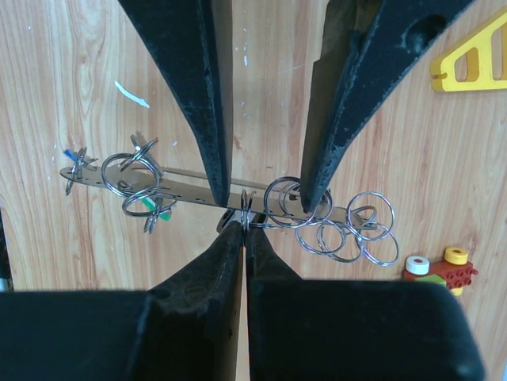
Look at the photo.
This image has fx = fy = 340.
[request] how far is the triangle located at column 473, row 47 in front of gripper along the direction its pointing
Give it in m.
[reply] 0.276 meters
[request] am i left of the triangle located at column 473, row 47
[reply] yep
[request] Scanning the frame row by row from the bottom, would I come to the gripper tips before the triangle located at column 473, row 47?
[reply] yep
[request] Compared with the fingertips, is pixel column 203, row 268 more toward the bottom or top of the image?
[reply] bottom
